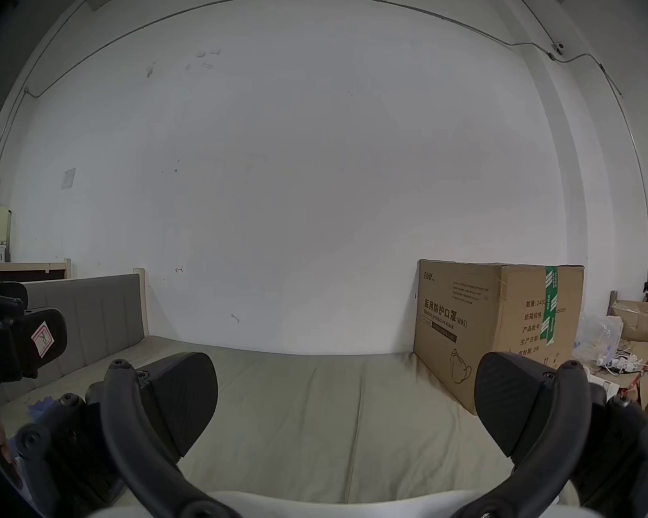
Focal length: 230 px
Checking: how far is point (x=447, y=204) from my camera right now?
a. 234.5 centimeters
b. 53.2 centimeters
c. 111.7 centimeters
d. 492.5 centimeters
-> c. 111.7 centimeters
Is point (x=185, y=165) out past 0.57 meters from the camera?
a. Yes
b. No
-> a. Yes
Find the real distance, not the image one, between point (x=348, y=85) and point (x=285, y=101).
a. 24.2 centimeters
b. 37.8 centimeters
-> b. 37.8 centimeters
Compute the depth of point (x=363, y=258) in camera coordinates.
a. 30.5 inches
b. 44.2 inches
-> b. 44.2 inches
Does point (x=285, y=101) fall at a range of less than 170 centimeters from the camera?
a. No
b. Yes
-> b. Yes
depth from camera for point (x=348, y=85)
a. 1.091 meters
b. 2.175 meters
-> a. 1.091 meters
